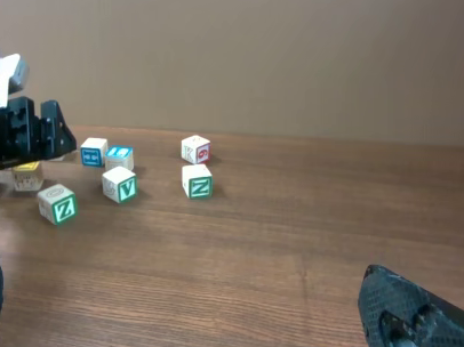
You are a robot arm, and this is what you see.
<question>After a quarter turn counterclockwise, is the pale cube at (x=118, y=179) below or above the top block at (x=193, y=145)?</question>
<answer>below</answer>
<question>For someone opposite the camera, to bring the top block at (x=193, y=145) closer to the pale cube at (x=118, y=179), should I say move it to your left or right?</question>
<answer>right</answer>
